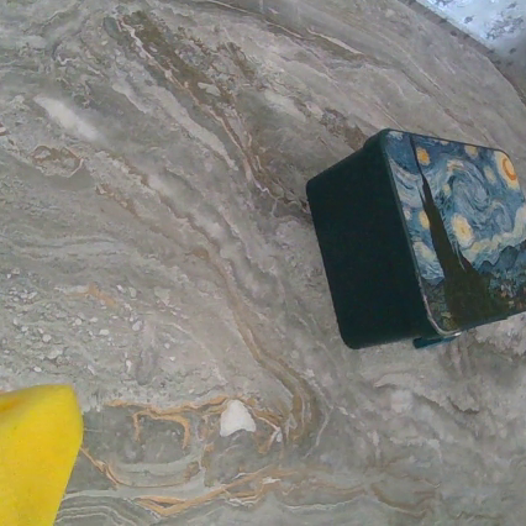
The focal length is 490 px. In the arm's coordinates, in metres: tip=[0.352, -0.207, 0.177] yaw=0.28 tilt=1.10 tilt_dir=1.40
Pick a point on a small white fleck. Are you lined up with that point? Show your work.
Small white fleck: at (236, 417)
Where the gripper would land if it went straight down: (72, 449)
Gap right in the picture ≈ 0.079 m
Gap up in the picture ≈ 0.019 m
Picture right, in the arm's axes = (cos(yaw), sin(yaw)) = (cos(0.28), sin(0.28)) = (0.961, 0.276)
Picture up, in the arm's axes = (-sin(yaw), cos(yaw)) = (-0.276, 0.961)
Move = gap right × picture right + gap up × picture up = 0.079 × (0.961, 0.276) + 0.019 × (-0.276, 0.961) = (0.071, 0.040) m
Goal = tip + move = (0.352, -0.207) + (0.071, 0.040) = (0.423, -0.167) m
Distance to move = √(0.071² + 0.040²) = 0.081 m
Lined up (within 0.02 m)? 0.081 ≥ 0.02, so no
